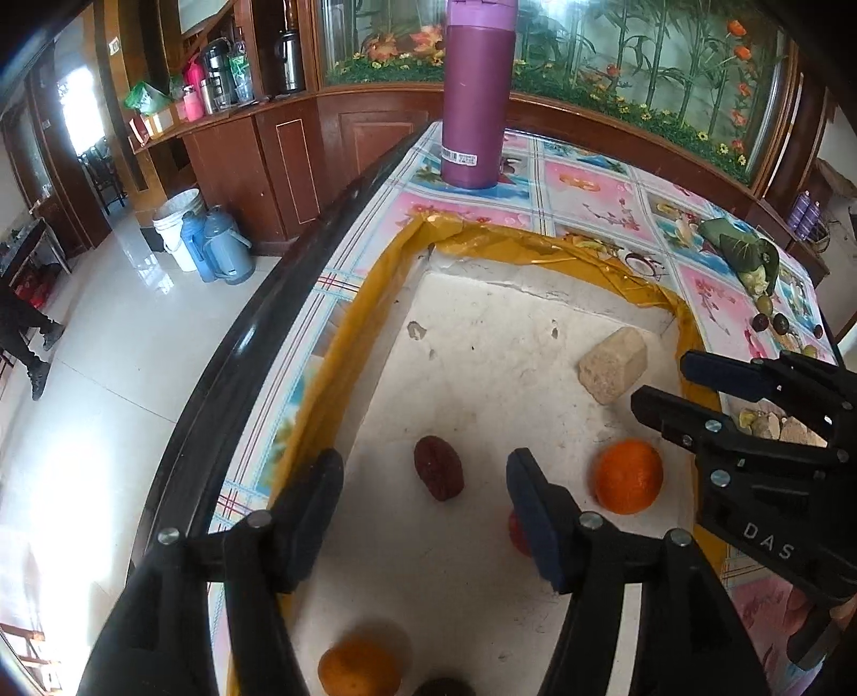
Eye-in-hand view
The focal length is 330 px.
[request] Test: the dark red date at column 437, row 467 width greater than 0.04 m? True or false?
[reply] false
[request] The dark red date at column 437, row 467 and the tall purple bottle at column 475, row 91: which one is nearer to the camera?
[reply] dark red date
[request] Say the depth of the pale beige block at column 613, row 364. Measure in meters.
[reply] 0.15
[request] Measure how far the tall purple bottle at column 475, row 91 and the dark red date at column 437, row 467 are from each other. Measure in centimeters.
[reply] 30
